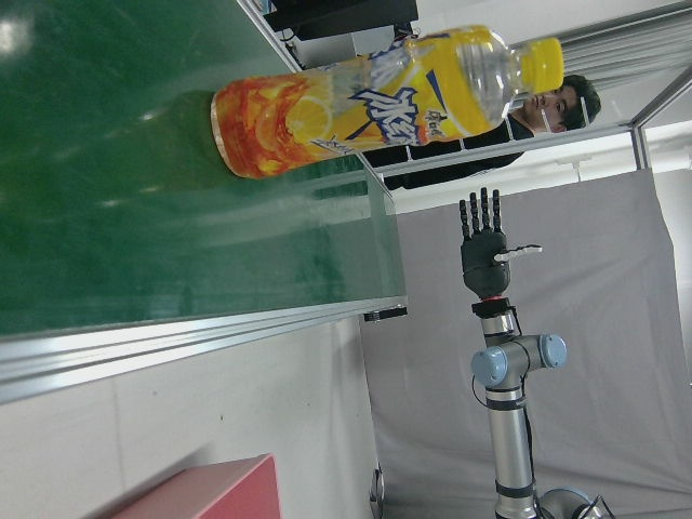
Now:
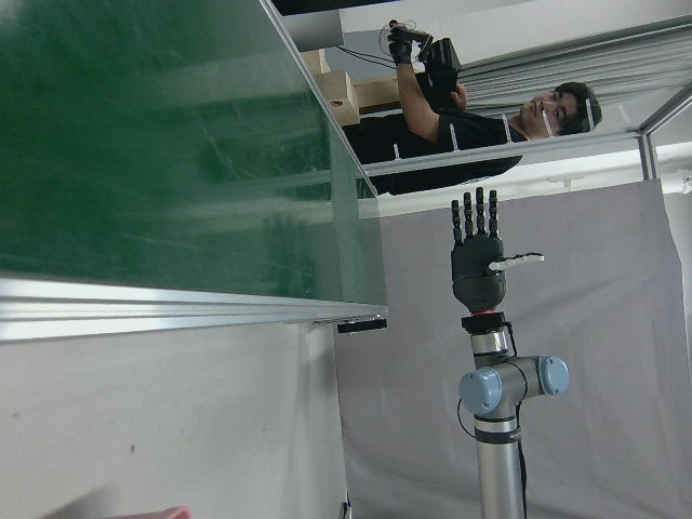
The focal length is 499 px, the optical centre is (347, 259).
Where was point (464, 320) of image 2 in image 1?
[474, 306]
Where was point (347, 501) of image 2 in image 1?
[378, 468]
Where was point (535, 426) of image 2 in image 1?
[544, 396]
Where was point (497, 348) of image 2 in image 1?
[505, 329]
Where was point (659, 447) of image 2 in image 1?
[656, 410]
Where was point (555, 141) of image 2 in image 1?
[552, 137]
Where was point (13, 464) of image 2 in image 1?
[156, 426]
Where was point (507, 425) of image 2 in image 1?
[513, 394]
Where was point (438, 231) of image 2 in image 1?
[450, 225]
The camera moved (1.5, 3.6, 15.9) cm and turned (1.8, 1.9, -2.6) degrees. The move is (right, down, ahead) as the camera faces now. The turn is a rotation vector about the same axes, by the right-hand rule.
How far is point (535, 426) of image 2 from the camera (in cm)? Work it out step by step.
Match in image 1: (544, 396)
Lens distortion: small
Without the rotation = (544, 396) rotated by (-1.8, -1.9, 2.6) degrees = (520, 420)
Parallax in x = 520 − 535 = -15 px
Pixels from centre = 520 − 347 = 173 px
Depth = (focal length × move right − pixels from centre × move ahead) / parallax = (499 × 1.5 − 173 × 15.9) / (-15) = (748.5 − 2750.7) / (-15) = -2002.2 / (-15) = 133.5 cm
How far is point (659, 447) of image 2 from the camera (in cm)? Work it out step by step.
Match in image 1: (656, 410)
Lens distortion: small
Without the rotation = (656, 410) rotated by (-1.8, -1.9, 2.6) degrees = (629, 438)
Parallax in x = 629 − 659 = -30 px
Pixels from centre = 629 − 347 = 282 px
Depth = (focal length × move right − pixels from centre × move ahead) / parallax = (499 × 1.5 − 282 × 15.9) / (-30) = (748.5 − 4483.8) / (-30) = -3735.3 / (-30) = 124.5 cm
